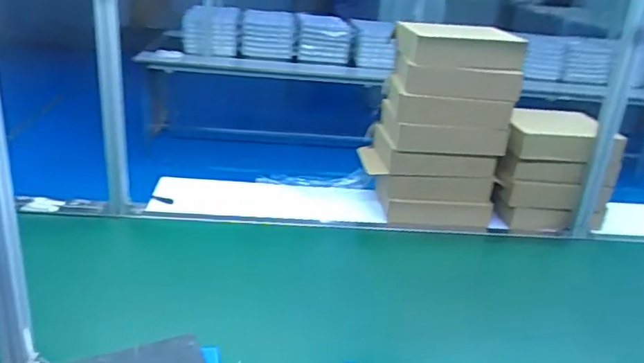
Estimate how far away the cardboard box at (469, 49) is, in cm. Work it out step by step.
Edges: (396, 42), (525, 51)
Actual span ≈ 39.7 cm
Apparent span = √((525 - 396)² + (51 - 42)²) = 129 px
Focal length ≈ 550 px
Distance = focal length · actual span / apparent span = 550 · 39.7 / 129 = 169.3 cm
